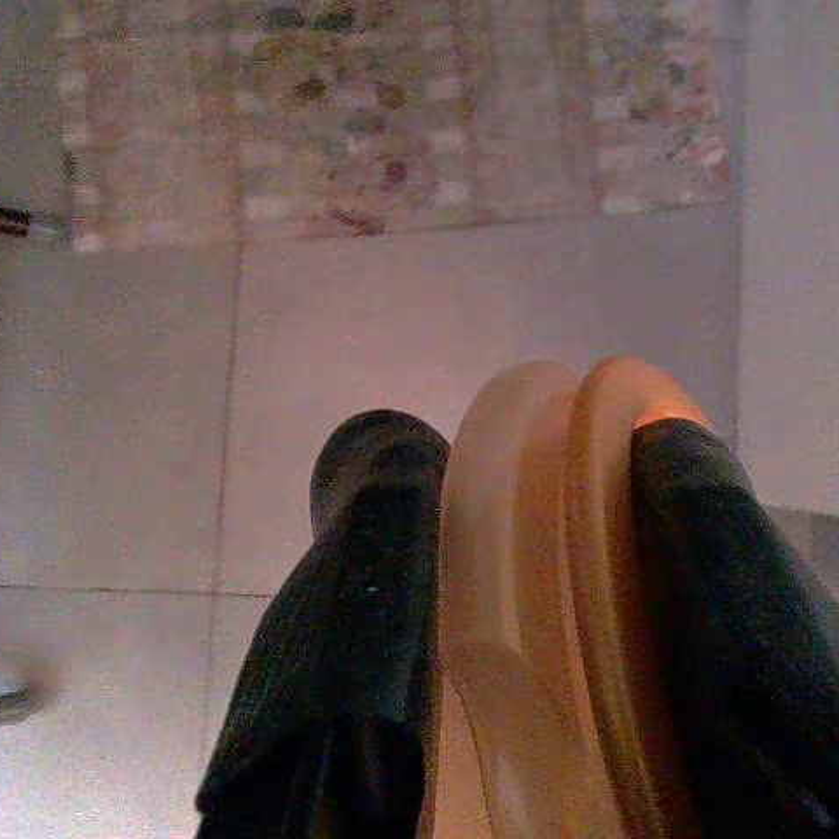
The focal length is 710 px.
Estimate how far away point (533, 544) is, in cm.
7.5
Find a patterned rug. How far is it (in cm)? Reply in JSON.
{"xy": [226, 121], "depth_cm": 63.7}
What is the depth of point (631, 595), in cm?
7.0
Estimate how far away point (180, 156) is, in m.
0.631
